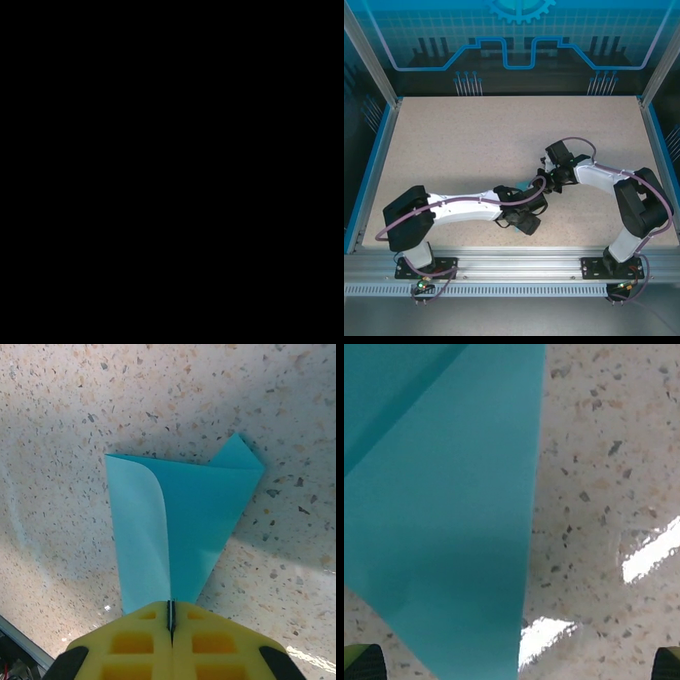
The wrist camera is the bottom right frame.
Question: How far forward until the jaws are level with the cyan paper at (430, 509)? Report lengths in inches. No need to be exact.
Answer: 2 inches

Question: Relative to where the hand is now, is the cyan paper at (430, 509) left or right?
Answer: left

